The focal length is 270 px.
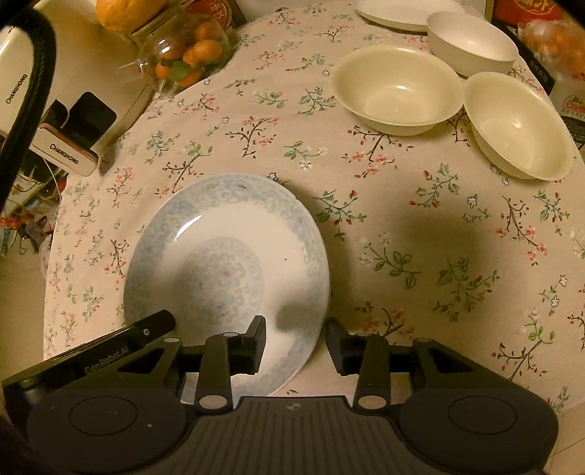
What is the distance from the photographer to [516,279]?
157 mm

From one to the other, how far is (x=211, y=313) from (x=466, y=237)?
0.199m

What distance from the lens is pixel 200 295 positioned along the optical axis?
0.191 metres

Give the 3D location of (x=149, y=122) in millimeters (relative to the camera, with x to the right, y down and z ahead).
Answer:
(-205, -191, 310)

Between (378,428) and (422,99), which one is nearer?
(378,428)

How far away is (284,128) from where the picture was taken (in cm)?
24.6

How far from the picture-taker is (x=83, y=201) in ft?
1.088

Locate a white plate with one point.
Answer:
(402,12)

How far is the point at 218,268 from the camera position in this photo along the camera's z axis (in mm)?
192

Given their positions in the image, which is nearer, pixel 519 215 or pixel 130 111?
pixel 519 215

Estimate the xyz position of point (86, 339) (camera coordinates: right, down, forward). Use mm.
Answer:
(-272, 108, 265)

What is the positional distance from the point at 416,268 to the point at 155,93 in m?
0.455

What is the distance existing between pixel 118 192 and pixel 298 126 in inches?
9.93

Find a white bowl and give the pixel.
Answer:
(471, 38)

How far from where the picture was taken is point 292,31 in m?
0.299

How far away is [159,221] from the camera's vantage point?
200mm

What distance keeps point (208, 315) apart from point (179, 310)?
0.085 feet

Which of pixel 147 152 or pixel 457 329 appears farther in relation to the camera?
pixel 147 152

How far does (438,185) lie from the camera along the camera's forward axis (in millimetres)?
194
